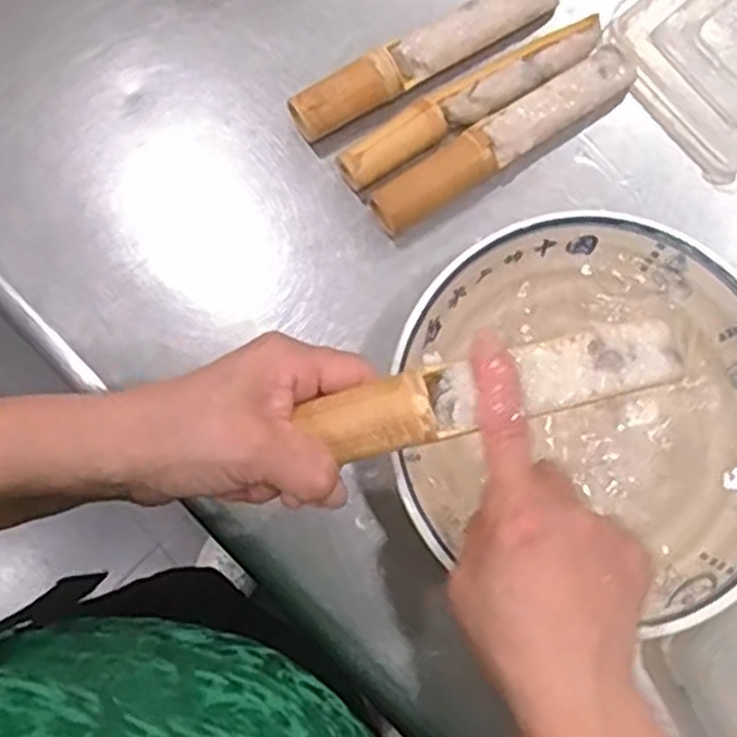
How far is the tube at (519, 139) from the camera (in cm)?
53.5
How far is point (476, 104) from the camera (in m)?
0.527
